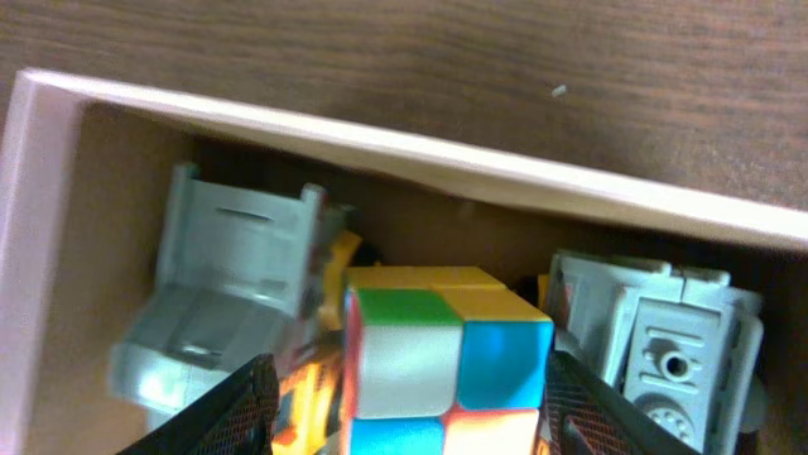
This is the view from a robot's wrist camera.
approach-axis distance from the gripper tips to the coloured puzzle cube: 6mm.
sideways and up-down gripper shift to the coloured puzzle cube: 11mm right / 6mm up.
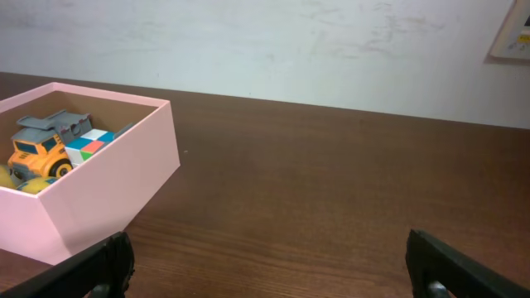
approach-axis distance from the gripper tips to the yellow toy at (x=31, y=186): 141mm.
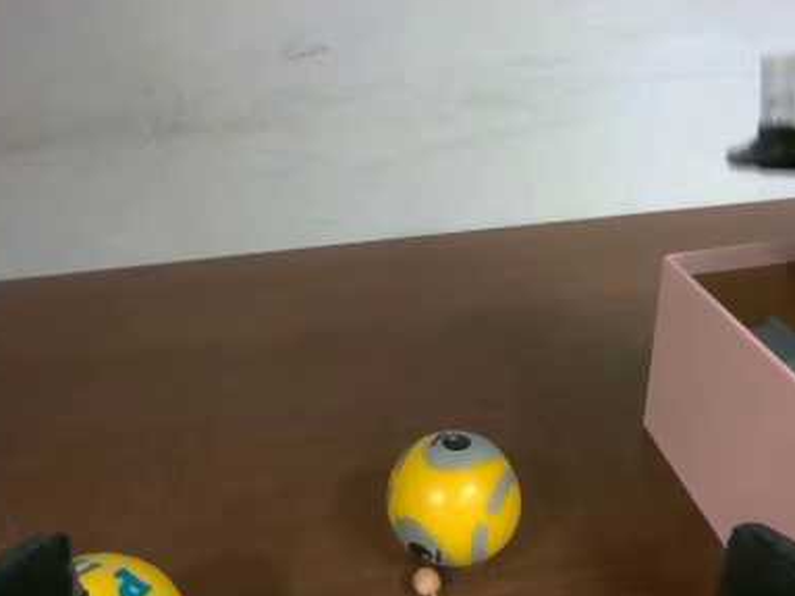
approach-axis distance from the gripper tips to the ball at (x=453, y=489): 143mm.
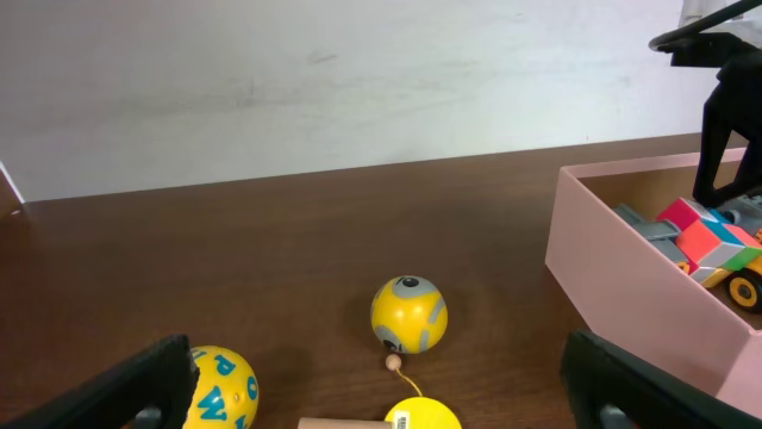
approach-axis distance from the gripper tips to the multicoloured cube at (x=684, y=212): 194mm.
